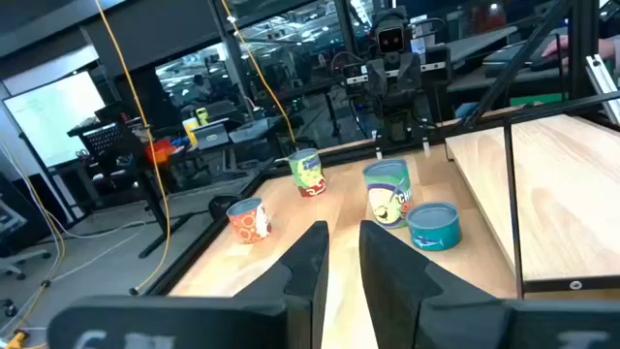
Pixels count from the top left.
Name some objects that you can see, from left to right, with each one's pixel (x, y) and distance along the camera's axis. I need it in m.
1. black office chair: [21, 226], 3.596 m
2. white screen: [46, 113], 3.476 m
3. yellow bottle: [190, 124], 2.291 m
4. light wooden board: [227, 267], 0.490 m
5. orange patterned cup: [249, 220], 0.525 m
6. green paper cup: [309, 178], 0.638 m
7. teal tin can: [387, 181], 0.428 m
8. teal tin can: [432, 226], 0.384 m
9. light wooden board: [568, 169], 0.381 m

